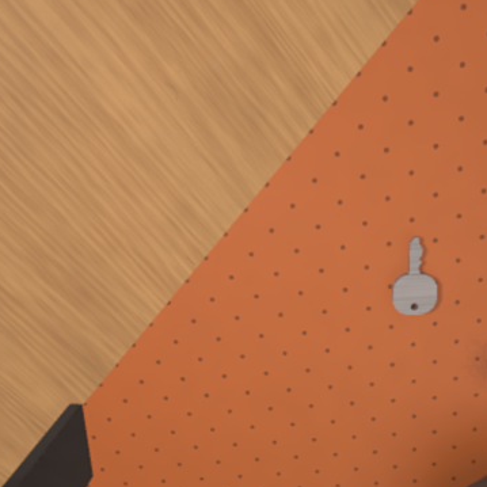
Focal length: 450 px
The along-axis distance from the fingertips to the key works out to 12.8 cm.
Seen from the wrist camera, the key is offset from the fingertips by 5.3 cm right.
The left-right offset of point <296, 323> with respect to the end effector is 0.6 cm left.
